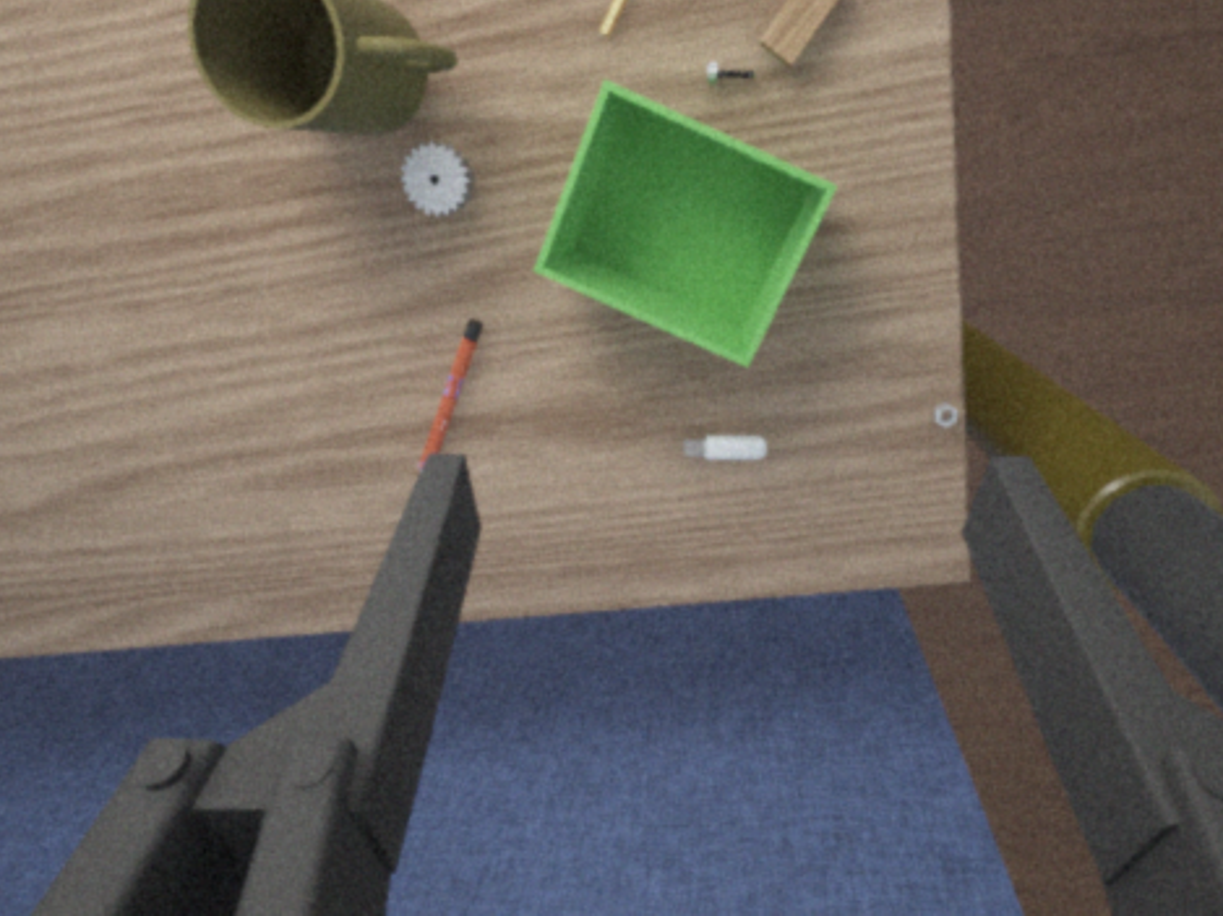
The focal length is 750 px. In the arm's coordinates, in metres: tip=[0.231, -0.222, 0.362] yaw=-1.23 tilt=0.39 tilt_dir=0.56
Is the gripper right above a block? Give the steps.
Block: at (804, 11)
Spot straight below the gripper: (731, 246)
Gap right in the image ≈ 0.036 m
Gap up in the image ≈ 0.129 m
Image right, in the arm's axes = (cos(yaw), sin(yaw)) = (cos(-1.23), sin(-1.23)) = (0.334, -0.942)
Image up, in the arm's axes = (-sin(yaw), cos(yaw)) = (0.942, 0.334)
Move = gap right × image right + gap up × image up = 0.036 × (0.334, -0.942) + 0.129 × (0.942, 0.334) = (0.134, 0.009) m
Goal = tip + move = (0.231, -0.222) + (0.134, 0.009) = (0.365, -0.213) m
Distance to move = √(0.134² + 0.009²) = 0.134 m
Lined up (within 0.02 m)? 0.134 ≥ 0.02, so no
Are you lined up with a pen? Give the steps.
Pen: at (452, 387)
Spot straight below the gripper: (731, 246)
Gap right in the image ≈ -0.188 m
Gap up in the image ≈ -0.096 m
Image right, in the arm's axes = (cos(yaw), sin(yaw)) = (cos(-1.23), sin(-1.23)) = (0.334, -0.942)
Image up, in the arm's axes = (-sin(yaw), cos(yaw)) = (0.942, 0.334)
Move = gap right × image right + gap up × image up = -0.188 × (0.334, -0.942) + (-0.096) × (0.942, 0.334) = (-0.153, 0.145) m
Goal = tip + move = (0.231, -0.222) + (-0.153, 0.145) = (0.078, -0.077) m
Distance to move = √((-0.153)² + 0.145²) = 0.211 m
Lined up (within 0.02 m)? 0.211 ≥ 0.02, so no
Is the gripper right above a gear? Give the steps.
Gear: at (428, 183)
Spot straight below the gripper: (731, 246)
Gap right in the image ≈ -0.188 m
Gap up in the image ≈ 0.038 m
Image right, in the arm's axes = (cos(yaw), sin(yaw)) = (cos(-1.23), sin(-1.23)) = (0.334, -0.942)
Image up, in the arm's axes = (-sin(yaw), cos(yaw)) = (0.942, 0.334)
Move = gap right × image right + gap up × image up = -0.188 × (0.334, -0.942) + 0.038 × (0.942, 0.334) = (-0.027, 0.190) m
Goal = tip + move = (0.231, -0.222) + (-0.027, 0.190) = (0.204, -0.032) m
Distance to move = √((-0.027)² + 0.190²) = 0.192 m
Lined up (within 0.02 m)? 0.192 ≥ 0.02, so no
